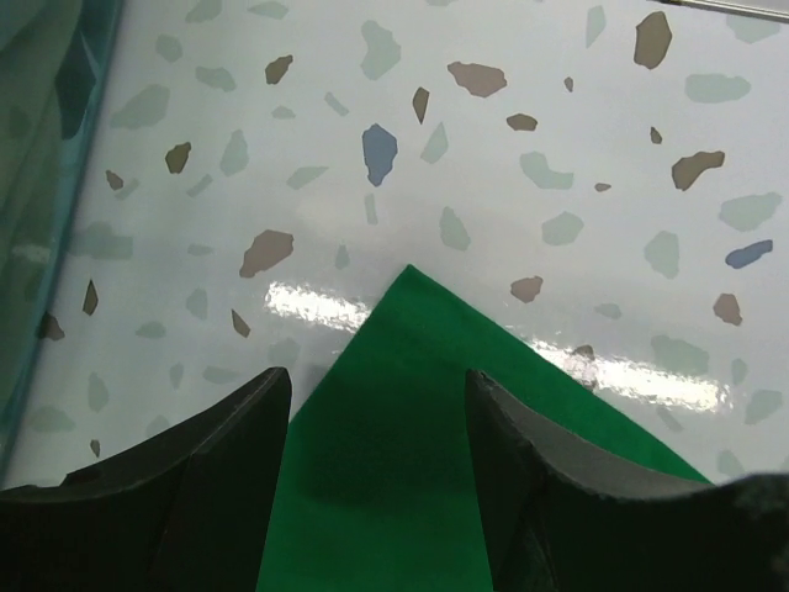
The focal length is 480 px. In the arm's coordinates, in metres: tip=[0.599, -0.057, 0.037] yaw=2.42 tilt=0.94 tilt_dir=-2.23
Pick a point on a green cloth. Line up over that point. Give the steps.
Green cloth: pixel (376, 514)
Where the gripper would land: (381, 376)
Gap right in the picture: about -0.002 m
Gap up in the picture: about -0.047 m
Picture right, in the arm's axes = (cos(yaw), sin(yaw)) = (cos(2.42), sin(2.42)) = (-0.751, 0.661)
Picture up, in the arm's axes = (-sin(yaw), cos(yaw)) = (-0.661, -0.751)
Move = gap right * picture right + gap up * picture up = -0.002 * (-0.751, 0.661) + (-0.047) * (-0.661, -0.751) = (0.033, 0.034) m
Target = tip + move = (0.599, -0.057) + (0.033, 0.034) = (0.632, -0.023) m
Distance to move = sqrt(0.033^2 + 0.034^2) = 0.047 m
Lined up already (within 0.02 m)? 0.047 >= 0.02, so no
